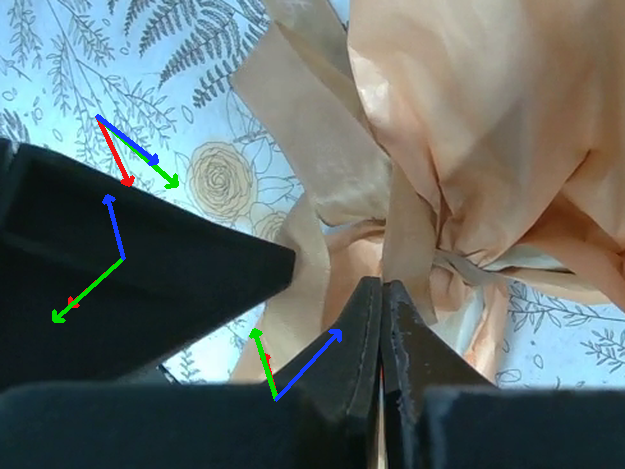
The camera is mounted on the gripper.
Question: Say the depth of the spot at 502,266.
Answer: 0.181 m

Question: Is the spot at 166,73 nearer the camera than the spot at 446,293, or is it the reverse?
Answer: the spot at 446,293

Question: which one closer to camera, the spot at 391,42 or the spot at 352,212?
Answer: the spot at 391,42

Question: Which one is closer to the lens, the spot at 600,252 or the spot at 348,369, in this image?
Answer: the spot at 348,369

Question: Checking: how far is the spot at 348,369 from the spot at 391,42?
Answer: 0.102 m

